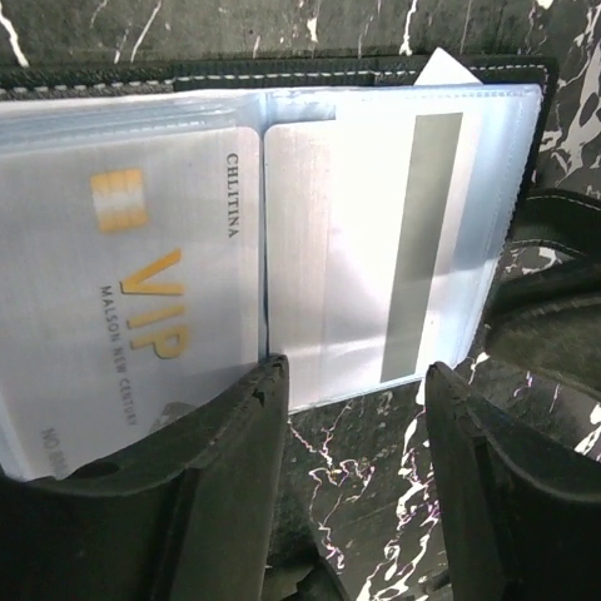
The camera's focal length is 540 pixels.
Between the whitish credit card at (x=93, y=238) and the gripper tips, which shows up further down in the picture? the gripper tips
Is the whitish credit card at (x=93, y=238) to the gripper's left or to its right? left
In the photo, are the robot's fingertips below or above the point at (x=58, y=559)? above
